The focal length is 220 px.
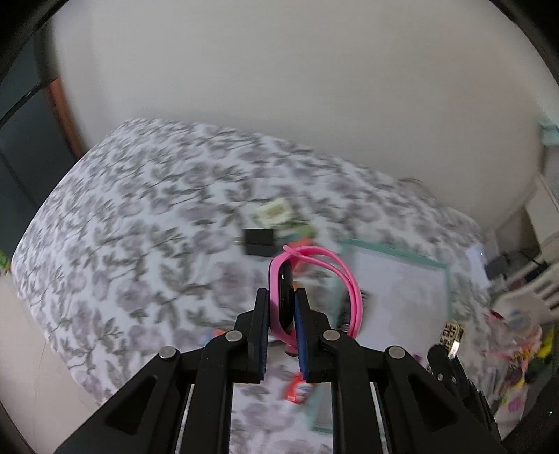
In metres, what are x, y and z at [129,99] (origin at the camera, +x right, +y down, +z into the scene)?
(-0.581, -0.548, 0.545)

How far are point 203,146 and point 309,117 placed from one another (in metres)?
0.28

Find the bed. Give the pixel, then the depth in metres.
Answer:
(139, 209), 0.371 metres

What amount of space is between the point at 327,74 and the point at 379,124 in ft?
0.55

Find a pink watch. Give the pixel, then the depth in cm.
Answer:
(284, 296), 11.4 cm

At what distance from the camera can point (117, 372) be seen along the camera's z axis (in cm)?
21.2

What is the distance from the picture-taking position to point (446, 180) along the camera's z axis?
42.8 cm

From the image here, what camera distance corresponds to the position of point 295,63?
0.36 meters

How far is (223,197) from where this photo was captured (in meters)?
0.40

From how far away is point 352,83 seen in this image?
0.36 metres

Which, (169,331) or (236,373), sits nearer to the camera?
(236,373)

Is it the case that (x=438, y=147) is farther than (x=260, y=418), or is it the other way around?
(x=438, y=147)

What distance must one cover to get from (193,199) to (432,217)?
21.24 inches

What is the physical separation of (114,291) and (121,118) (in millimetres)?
819

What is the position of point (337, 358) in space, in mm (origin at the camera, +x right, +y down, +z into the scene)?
(20, 41, 64)

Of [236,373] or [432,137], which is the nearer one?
[236,373]

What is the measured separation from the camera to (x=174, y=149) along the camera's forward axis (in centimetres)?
47.6

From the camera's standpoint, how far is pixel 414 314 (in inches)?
11.77

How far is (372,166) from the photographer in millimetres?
501
